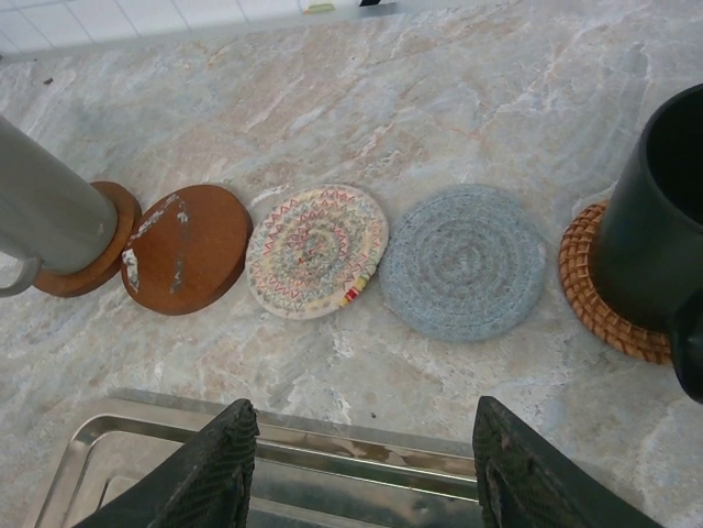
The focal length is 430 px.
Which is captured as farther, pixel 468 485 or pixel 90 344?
pixel 90 344

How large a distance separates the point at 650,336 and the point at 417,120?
0.713 feet

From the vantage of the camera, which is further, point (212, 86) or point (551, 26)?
point (212, 86)

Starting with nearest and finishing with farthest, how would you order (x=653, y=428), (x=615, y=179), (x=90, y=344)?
(x=653, y=428), (x=615, y=179), (x=90, y=344)

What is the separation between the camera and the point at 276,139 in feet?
1.21

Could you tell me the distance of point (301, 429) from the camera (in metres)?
0.26

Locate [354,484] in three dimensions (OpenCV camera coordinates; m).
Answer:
(-0.001, 0.122, 0.237)

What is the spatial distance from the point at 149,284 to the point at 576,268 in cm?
29.3

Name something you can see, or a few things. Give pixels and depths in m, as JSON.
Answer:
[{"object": "brown coaster", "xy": [187, 248], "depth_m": 0.327}, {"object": "grey cup", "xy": [44, 209], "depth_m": 0.296}, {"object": "black cup", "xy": [659, 242], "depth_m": 0.170}]

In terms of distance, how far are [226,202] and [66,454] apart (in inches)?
8.06

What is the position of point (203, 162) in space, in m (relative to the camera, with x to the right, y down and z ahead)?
(-0.135, -0.091, 0.380)

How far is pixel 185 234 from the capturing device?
33.4 centimetres

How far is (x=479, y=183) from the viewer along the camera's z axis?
30.0 centimetres

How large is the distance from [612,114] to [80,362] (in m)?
0.43

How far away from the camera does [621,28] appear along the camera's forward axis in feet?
1.07

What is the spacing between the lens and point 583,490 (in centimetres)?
5.8

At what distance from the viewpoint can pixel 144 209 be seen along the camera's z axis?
37.4cm

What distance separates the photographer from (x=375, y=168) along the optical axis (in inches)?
12.93
